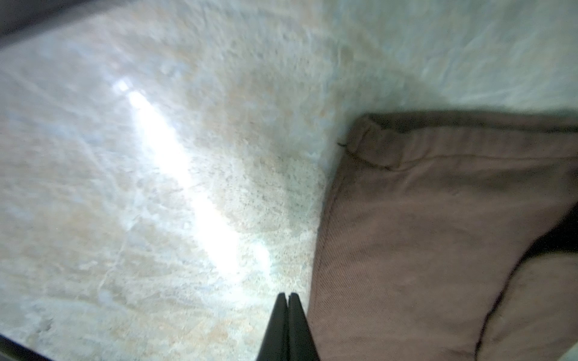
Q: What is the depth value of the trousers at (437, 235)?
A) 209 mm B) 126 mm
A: B
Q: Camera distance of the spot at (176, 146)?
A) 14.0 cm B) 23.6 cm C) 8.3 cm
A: C
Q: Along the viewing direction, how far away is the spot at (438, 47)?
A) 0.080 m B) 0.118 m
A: A
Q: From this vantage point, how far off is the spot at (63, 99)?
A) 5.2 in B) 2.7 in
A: B
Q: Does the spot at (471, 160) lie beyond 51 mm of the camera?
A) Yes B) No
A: A
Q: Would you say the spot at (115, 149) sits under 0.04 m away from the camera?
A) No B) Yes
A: A
